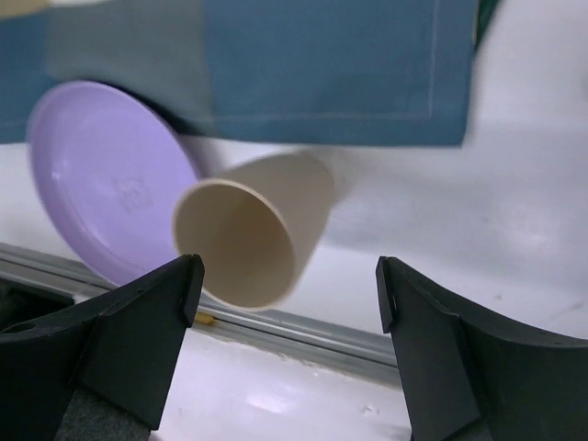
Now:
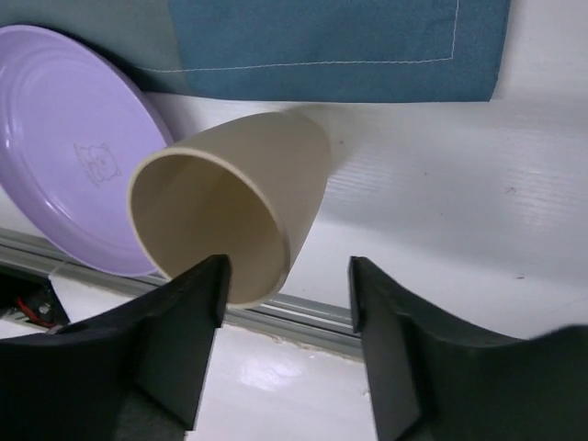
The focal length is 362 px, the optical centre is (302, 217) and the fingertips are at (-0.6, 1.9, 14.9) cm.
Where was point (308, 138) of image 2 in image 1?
[316, 174]
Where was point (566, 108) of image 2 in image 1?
[522, 153]
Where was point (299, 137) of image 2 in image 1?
[308, 173]
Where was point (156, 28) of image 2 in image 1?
[195, 86]
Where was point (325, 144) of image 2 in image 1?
[330, 180]
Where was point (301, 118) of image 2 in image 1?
[310, 159]
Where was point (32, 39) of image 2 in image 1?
[90, 93]
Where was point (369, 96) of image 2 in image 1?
[366, 140]
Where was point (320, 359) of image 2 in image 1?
[322, 376]
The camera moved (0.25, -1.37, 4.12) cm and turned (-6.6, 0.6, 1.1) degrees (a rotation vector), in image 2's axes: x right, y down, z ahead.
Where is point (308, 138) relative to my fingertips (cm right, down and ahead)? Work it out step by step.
Same point in image 1: (316, 174)
Lens distortion: small
Corrected for the turn = (316, 174) rotated by (6.6, -0.6, -1.1) degrees = (311, 131)
Disparity in y = 131 − 138 = -7 px, too small to triangulate
Depth by eye ≈ 19.0 cm
Right of the camera = (x − centre x) × depth ÷ focal length = (308 − 302) × 19.0 ÷ 362 = 0.3 cm
Down from the camera = (y − centre y) × depth ÷ focal length = (138 − 217) × 19.0 ÷ 362 = -4.1 cm
From the fingertips = (right, down, depth) − fingertips = (0.3, -4.1, 19.0) − (-0.6, 1.9, 14.9) = (0.9, -6.0, 4.1) cm
Between the fingers? no
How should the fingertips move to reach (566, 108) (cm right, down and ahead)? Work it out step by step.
Same point in image 1: (522, 153)
Lens distortion: small
Corrected for the turn = (522, 153) rotated by (6.6, -0.6, -1.1) degrees = (521, 105)
Disparity in x = 521 − 566 = -45 px
Pixels from centre = 521 − 302 = 219 px
Depth = (focal length × move right − pixels from centre × move ahead) ÷ disparity = (362 × 0.25 − 219 × 4.12) ÷ (-45) = (90.5 − 902.28) ÷ (-45) = -811.78 ÷ (-45) = 18.0 cm
Right of the camera ≈ 13.3 cm
Down from the camera ≈ -5.5 cm
From the fingertips = (right, down, depth) − fingertips = (13.3, -5.5, 18.0) − (-0.6, 1.9, 14.9) = (13.9, -7.4, 3.1) cm
Between the fingers? no
